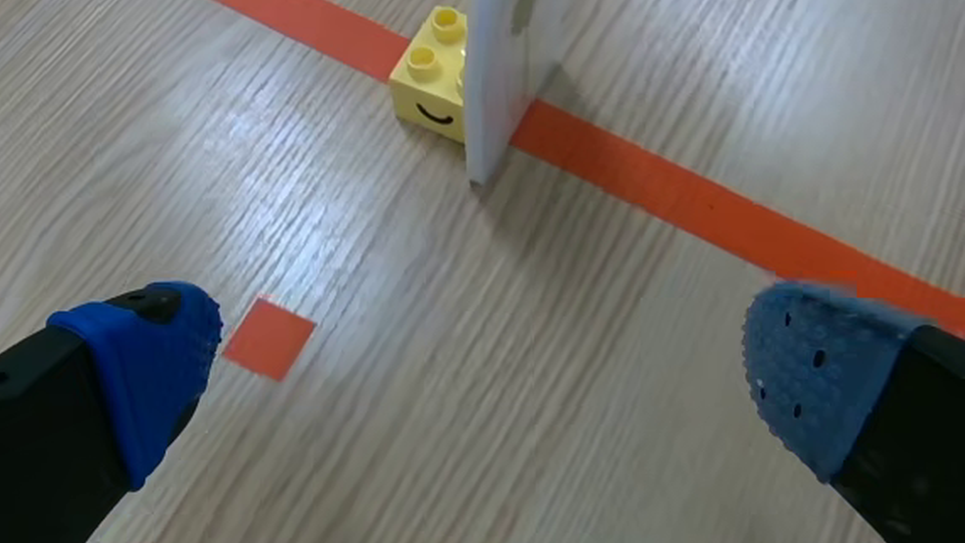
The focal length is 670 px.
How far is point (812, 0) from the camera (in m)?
0.224
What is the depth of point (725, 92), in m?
0.212
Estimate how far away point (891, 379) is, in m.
0.079
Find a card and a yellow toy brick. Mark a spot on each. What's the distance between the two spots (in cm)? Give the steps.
Card: pixel (517, 17), depth ≈ 16.4 cm
Yellow toy brick: pixel (431, 93), depth ≈ 19.4 cm
Gap in the image plane ≈ 2.4 cm
Depth gap = 19.4 - 16.4 = 3.0 cm
Distance = √(gap in the image plane² + depth gap²) = √(2.4² + 3.0²) = 3.8 cm
